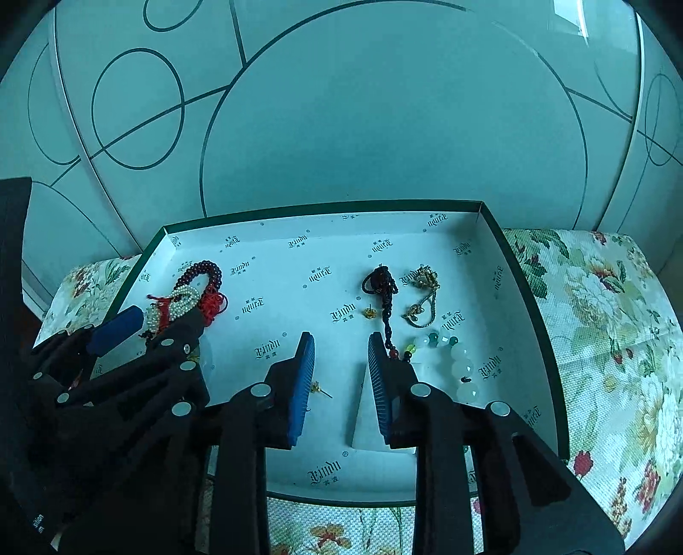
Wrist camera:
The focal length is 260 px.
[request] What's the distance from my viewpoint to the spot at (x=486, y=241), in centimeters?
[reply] Somewhere near 19.4 centimeters.
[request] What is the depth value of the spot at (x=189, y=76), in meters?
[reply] Looks like 0.159 meters.
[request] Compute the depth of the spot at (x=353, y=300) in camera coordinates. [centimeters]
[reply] 19.3 centimeters.
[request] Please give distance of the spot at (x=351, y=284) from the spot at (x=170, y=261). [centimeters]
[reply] Roughly 20.7 centimeters in a straight line.
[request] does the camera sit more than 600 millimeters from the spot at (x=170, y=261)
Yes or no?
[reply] No
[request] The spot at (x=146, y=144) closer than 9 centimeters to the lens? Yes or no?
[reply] No
